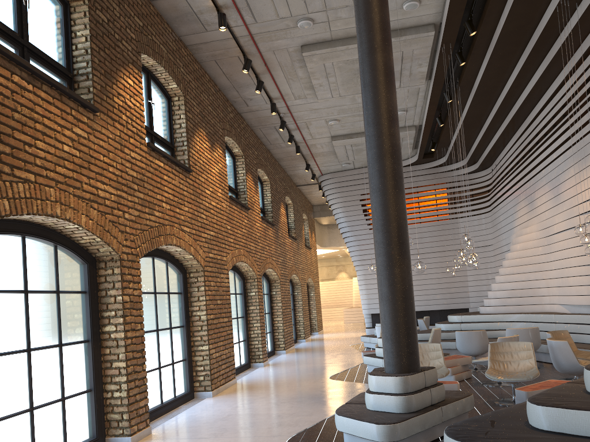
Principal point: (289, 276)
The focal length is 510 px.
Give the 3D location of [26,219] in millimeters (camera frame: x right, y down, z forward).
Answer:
(-2506, -538, 4843)

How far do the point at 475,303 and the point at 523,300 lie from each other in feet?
17.7

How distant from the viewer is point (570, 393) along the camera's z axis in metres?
3.60

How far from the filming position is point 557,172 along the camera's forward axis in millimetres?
9893

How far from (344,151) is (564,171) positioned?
282 inches

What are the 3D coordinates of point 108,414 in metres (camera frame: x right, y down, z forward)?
(-2.13, 1.64, 6.00)

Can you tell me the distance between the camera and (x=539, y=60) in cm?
924

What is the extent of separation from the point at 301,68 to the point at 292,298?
10.3 meters

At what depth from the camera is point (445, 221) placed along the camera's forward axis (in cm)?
1723

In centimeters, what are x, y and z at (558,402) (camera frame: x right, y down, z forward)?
(179, 84, 338)

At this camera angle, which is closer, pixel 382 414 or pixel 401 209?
pixel 382 414

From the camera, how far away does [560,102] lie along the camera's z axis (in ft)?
31.8

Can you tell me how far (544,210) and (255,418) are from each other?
309 inches

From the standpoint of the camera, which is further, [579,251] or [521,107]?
[521,107]

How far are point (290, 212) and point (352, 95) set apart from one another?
8.04 m

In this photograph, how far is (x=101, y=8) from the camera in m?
6.12

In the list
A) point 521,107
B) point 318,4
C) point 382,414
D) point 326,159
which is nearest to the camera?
point 382,414

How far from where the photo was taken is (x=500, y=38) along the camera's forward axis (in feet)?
28.6

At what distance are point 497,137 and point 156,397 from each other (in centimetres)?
1086

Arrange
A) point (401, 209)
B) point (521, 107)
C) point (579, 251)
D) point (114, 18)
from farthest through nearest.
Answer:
point (521, 107)
point (579, 251)
point (114, 18)
point (401, 209)

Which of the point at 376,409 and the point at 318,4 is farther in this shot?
the point at 318,4

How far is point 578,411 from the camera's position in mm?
3180

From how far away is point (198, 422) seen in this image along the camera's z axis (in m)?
6.86
